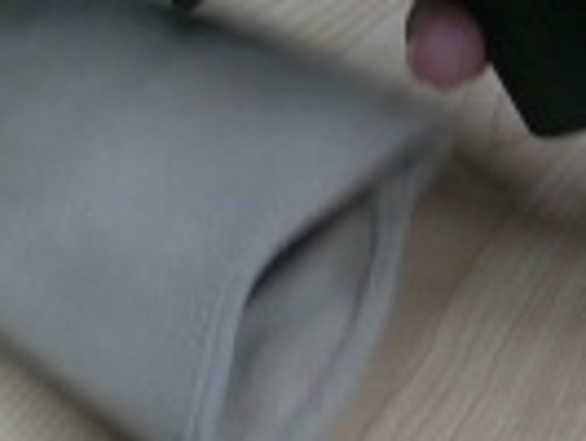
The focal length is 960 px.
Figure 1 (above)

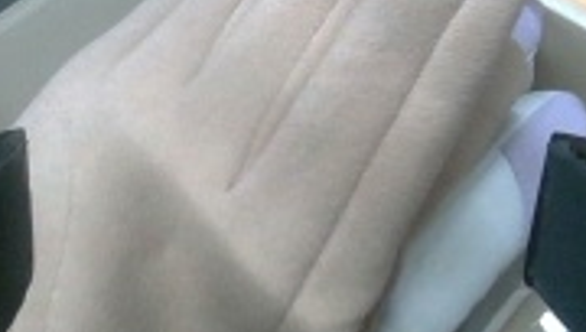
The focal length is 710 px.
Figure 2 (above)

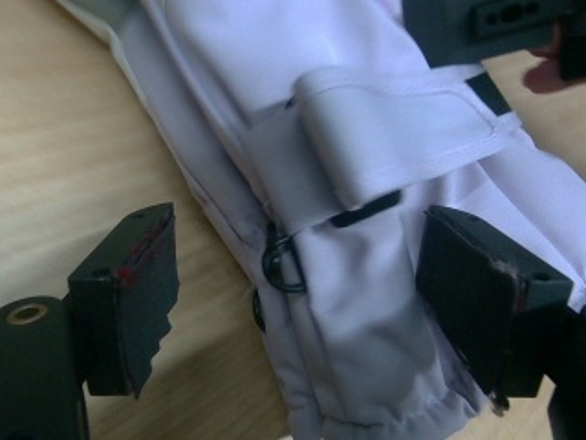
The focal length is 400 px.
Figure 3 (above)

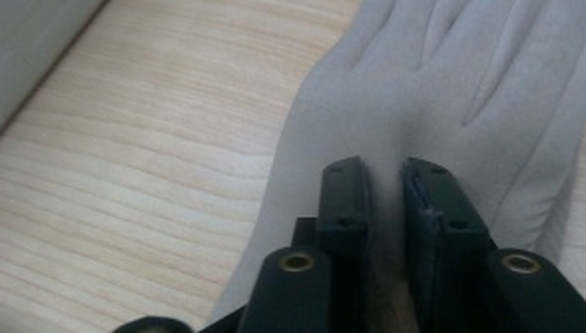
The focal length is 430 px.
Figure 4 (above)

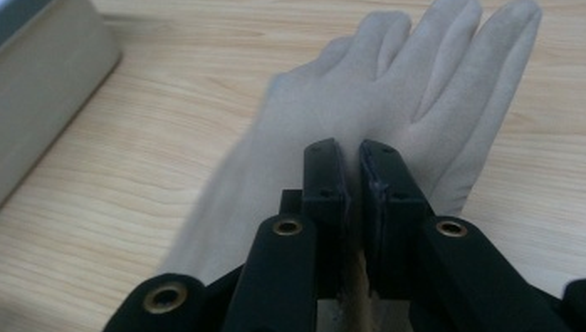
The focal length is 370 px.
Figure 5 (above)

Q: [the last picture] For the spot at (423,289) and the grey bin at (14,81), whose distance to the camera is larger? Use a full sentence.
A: Depth comparison of the spot at (423,289) and the grey bin at (14,81): the farther is the grey bin at (14,81).
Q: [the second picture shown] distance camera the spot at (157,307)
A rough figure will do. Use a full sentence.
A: Measured from the camera, the spot at (157,307) is 111 mm away.
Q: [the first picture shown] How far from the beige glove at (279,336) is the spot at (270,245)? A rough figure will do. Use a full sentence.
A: The spot at (270,245) and the beige glove at (279,336) sit about 20 mm from each other.
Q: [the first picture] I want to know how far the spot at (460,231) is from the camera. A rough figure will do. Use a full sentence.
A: Looking through the camera, the spot at (460,231) is about 200 mm away.
